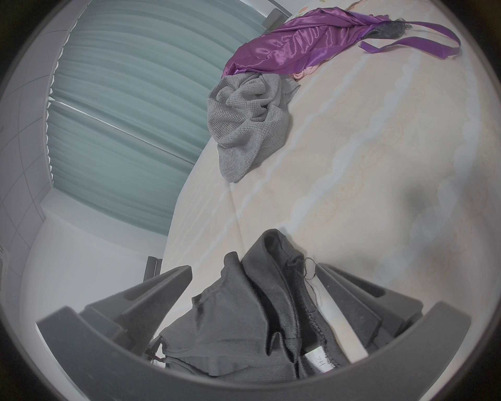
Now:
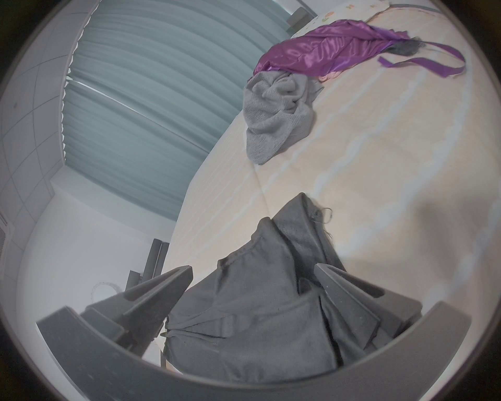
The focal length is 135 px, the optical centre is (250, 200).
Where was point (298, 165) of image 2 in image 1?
[273, 185]
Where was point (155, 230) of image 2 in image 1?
[149, 248]
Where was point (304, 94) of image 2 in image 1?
[277, 96]
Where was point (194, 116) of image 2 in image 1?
[176, 129]
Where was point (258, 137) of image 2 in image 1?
[228, 152]
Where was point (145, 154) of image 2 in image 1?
[131, 171]
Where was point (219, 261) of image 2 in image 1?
[193, 298]
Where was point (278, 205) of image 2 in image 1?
[251, 237]
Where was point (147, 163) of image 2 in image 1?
[134, 181]
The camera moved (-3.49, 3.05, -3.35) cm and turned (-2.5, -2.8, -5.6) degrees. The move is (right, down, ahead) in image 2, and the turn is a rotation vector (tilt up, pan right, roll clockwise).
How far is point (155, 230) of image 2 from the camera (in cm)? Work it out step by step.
Same point in image 1: (149, 248)
Lens distortion: too large to triangulate
Depth ≈ 204.4 cm
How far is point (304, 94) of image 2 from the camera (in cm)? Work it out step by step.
Same point in image 1: (277, 96)
Lens distortion: too large to triangulate
Depth ≈ 21.2 cm
